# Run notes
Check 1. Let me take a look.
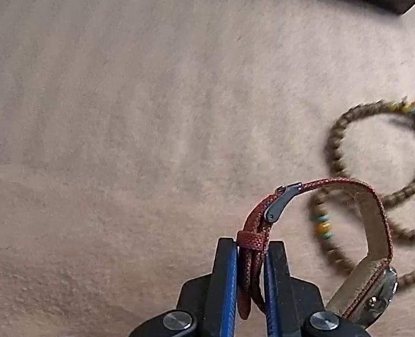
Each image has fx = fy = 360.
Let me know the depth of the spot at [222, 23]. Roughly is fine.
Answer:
21 centimeters
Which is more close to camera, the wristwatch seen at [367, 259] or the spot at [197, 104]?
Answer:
the wristwatch seen at [367, 259]
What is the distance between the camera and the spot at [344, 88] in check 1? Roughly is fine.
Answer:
21 centimeters
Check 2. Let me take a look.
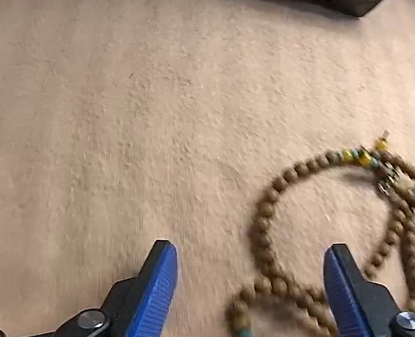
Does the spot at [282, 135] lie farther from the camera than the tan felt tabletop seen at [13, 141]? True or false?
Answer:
true
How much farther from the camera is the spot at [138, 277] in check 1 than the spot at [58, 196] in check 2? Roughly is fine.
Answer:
2 centimeters
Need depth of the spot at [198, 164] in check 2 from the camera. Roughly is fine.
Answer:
15 centimeters
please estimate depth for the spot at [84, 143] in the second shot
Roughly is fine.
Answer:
14 centimeters
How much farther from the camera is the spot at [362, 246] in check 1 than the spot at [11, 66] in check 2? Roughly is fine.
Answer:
3 centimeters
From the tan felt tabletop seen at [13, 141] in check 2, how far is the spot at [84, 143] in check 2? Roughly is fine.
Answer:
3 centimeters
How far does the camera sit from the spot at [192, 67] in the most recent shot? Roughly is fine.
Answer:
16 centimeters
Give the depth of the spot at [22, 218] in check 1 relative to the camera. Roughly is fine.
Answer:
16 centimeters
